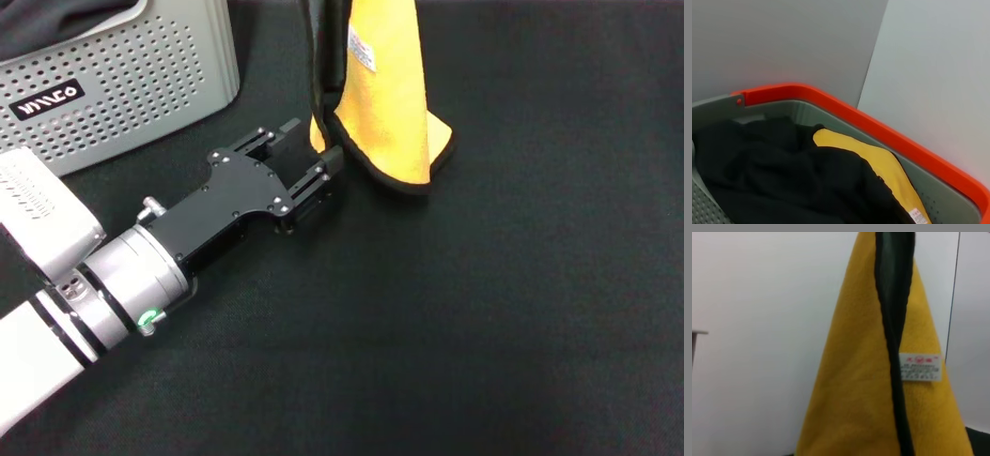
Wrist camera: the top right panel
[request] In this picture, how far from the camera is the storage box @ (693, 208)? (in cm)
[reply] About 49 centimeters
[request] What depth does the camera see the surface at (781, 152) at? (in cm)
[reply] About 49 centimeters
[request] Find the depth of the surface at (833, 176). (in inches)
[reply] About 17 inches
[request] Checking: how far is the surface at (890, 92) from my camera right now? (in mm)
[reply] About 656 millimeters
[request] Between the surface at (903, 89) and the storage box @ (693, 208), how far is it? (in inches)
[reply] About 13 inches
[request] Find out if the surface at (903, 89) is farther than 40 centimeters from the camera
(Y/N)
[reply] Y
